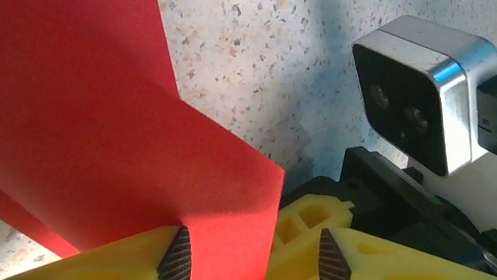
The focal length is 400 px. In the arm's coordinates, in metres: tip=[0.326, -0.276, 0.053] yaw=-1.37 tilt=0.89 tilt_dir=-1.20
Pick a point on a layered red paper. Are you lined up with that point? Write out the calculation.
Layered red paper: at (57, 124)
Spot straight below the gripper: (212, 222)
Gap right in the picture ≈ -0.028 m
Gap up in the picture ≈ 0.033 m
Picture right, in the arm's axes = (cos(yaw), sin(yaw)) = (cos(-1.37), sin(-1.37)) = (0.199, -0.980)
Picture up, in the arm's axes = (-sin(yaw), cos(yaw)) = (0.980, 0.199)
Move = gap right · picture right + gap up · picture up = -0.028 · (0.199, -0.980) + 0.033 · (0.980, 0.199) = (0.027, 0.034) m
Goal = tip + move = (0.326, -0.276) + (0.027, 0.034) = (0.353, -0.242) m
Distance to move = √(0.027² + 0.034²) = 0.043 m
Lined up (within 0.02 m)? 0.043 ≥ 0.02, so no
